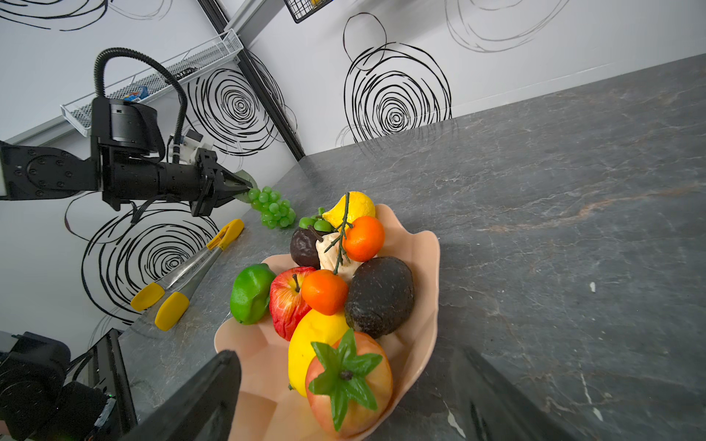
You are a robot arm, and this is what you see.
Question: What's the remaining forward stroke to the yellow fruit near column 322, row 328?
a) 3.7 inches
b) 8.1 inches
Answer: a) 3.7 inches

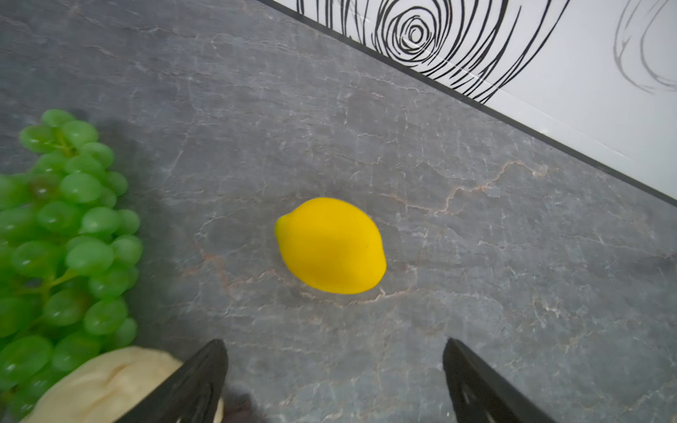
Question: What's the remaining forward stroke to the lemon near column 328, row 235?
a) 3.0 inches
b) 1.7 inches
c) 0.5 inches
d) 0.9 inches
Answer: a) 3.0 inches

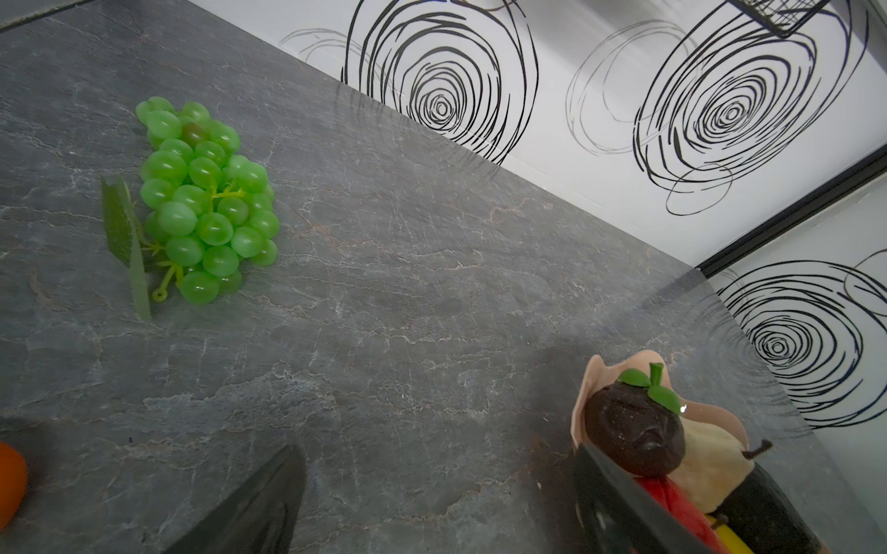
Question: What's the remaining forward stroke to the wrinkled yellow fruit near column 713, row 470?
a) 10.2 inches
b) 1.5 inches
c) 2.9 inches
d) 5.4 inches
Answer: c) 2.9 inches

